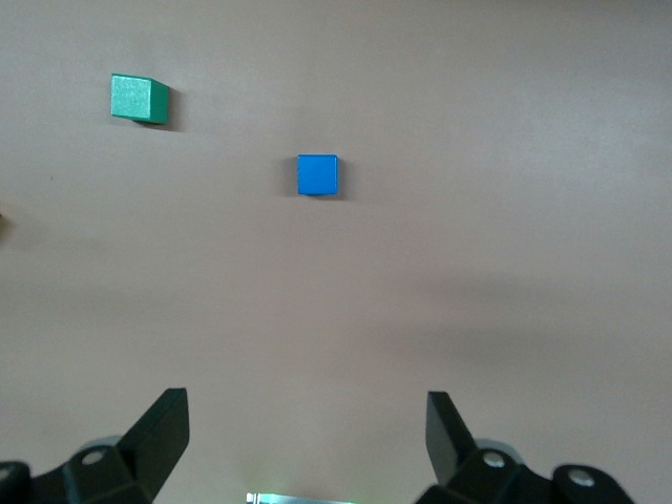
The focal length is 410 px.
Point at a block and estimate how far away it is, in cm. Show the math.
Location: (139, 97)
Edge pixels: (136, 120), (142, 77)
Apparent size = sqrt((142 - 136)**2 + (120 - 77)**2) = 43 px
Actual size ~ 5.1 cm
Distance = focal length * actual size / apparent size = 410 * 5.1 / 43 = 48.6 cm
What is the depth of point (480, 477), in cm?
9.9
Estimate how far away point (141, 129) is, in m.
0.547
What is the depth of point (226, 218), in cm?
57.3
